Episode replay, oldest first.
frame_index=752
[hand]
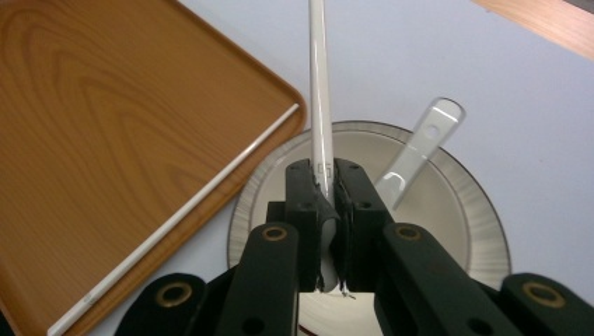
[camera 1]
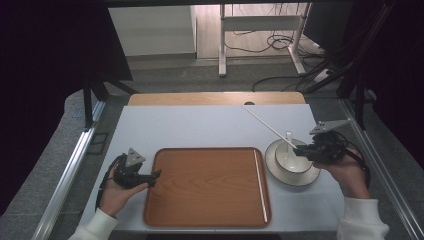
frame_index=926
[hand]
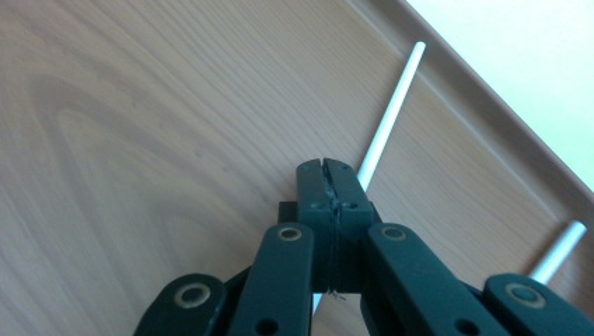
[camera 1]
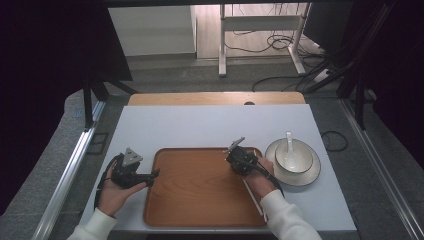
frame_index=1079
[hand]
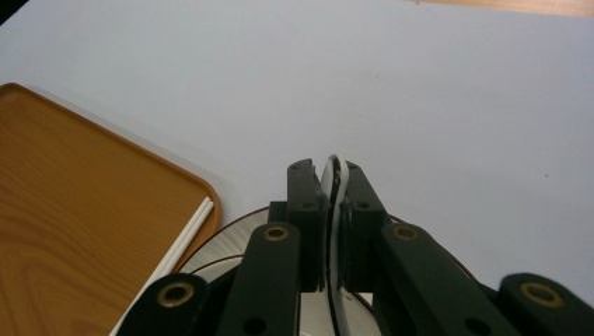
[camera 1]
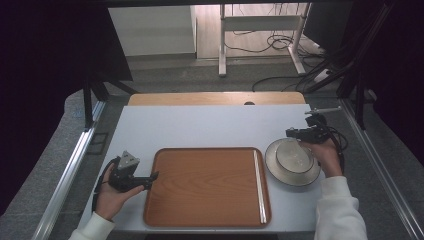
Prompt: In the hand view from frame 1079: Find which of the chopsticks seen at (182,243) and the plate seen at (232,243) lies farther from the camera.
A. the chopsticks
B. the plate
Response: A

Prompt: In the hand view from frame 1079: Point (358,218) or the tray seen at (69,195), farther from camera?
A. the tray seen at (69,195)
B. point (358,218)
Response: A

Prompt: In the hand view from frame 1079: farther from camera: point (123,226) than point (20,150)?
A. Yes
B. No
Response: B

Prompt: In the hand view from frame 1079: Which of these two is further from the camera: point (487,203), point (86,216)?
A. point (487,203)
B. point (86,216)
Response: B

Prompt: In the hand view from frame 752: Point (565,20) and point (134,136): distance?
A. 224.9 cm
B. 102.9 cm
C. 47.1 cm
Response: C

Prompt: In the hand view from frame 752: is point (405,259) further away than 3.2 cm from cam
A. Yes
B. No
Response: A

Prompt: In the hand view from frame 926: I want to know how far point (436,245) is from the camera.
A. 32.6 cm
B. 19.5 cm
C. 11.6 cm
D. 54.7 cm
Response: C

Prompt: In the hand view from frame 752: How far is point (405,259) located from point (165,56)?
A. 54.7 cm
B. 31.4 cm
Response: B

